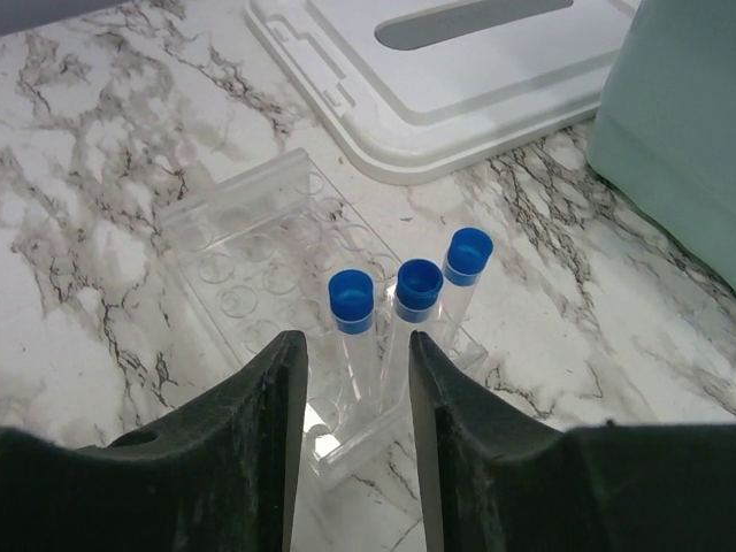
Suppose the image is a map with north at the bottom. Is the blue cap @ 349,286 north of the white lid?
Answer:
Yes.
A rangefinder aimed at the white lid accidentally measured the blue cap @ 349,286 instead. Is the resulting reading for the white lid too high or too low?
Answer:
Too low.
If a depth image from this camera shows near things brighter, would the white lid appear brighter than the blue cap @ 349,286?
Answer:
No.
